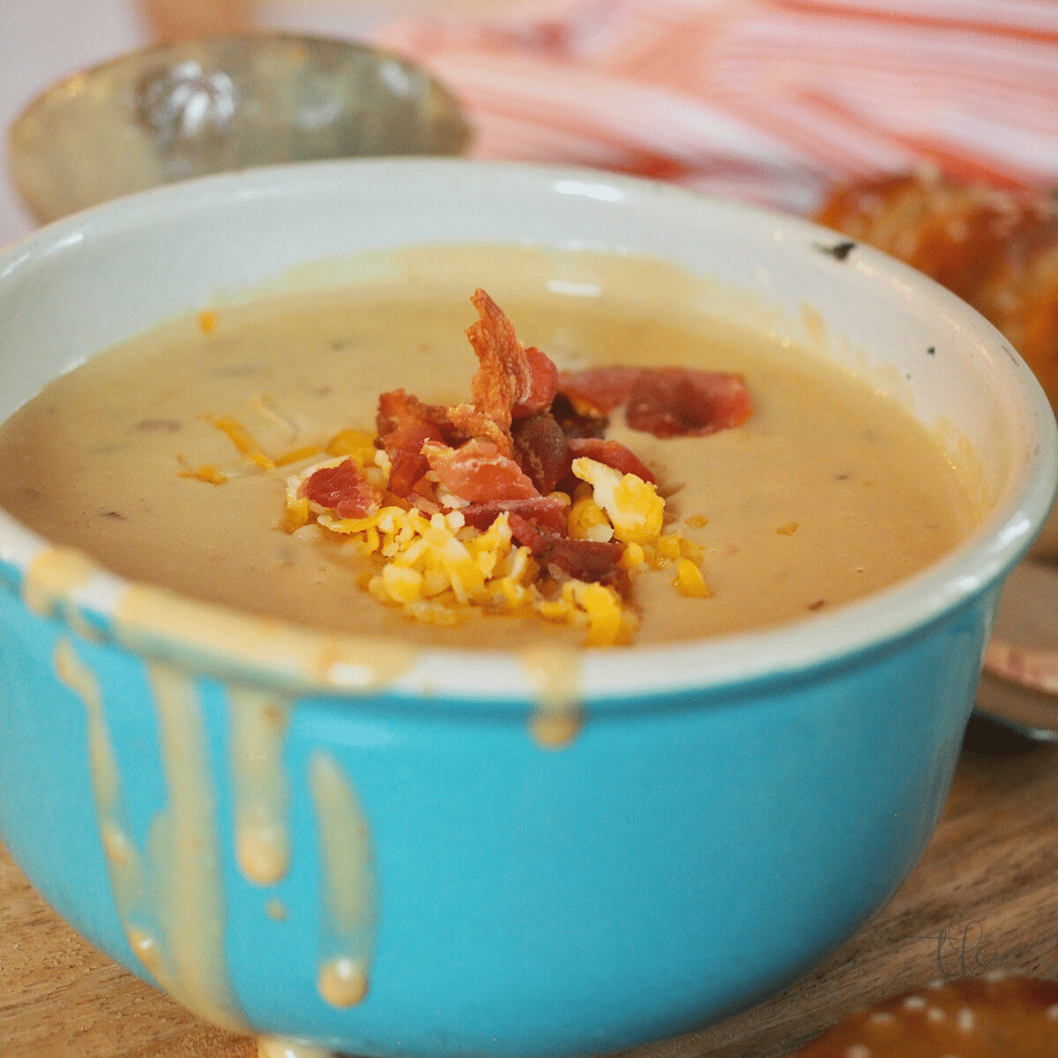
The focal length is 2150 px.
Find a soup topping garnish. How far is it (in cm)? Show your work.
Location: (510, 488)
Edges: (189, 475), (747, 416)
Apparent span = sqrt((747 - 189)^2 + (475 - 416)^2) = 561 px
Real span: about 5.5 cm
Distance from the camera = focal length * real span / apparent span = 2150 * 5.5 / 561 = 21.1 cm
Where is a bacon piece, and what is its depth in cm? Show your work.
Location: (662, 397)
Edges: (559, 386), (751, 407)
Apparent span = sqrt((751 - 559)^2 + (407 - 386)^2) = 193 px
Real span: about 2.2 cm
Distance from the camera = focal length * real span / apparent span = 2150 * 2.2 / 193 = 24.5 cm
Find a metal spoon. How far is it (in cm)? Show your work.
Location: (221, 116)
Edges: (9, 145), (443, 88)
Apparent span = sqrt((443 - 9)^2 + (145 - 88)^2) = 438 px
Real span: about 6.6 cm
Distance from the camera = focal length * real span / apparent span = 2150 * 6.6 / 438 = 32.4 cm
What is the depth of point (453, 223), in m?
0.26
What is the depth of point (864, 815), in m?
0.18
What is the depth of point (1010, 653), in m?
0.25
